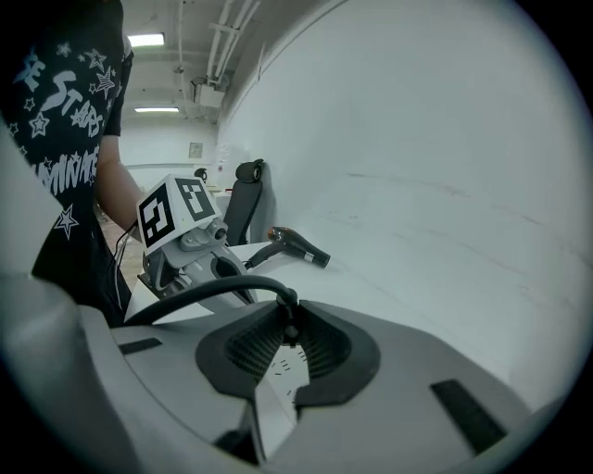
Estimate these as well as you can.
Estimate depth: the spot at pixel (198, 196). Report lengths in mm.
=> 144
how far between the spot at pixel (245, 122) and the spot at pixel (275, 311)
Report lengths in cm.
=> 188.2
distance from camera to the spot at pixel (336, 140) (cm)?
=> 43.3
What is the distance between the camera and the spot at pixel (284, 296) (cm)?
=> 9.6
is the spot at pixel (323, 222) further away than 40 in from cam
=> no
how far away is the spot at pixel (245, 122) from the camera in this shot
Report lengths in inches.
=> 51.3
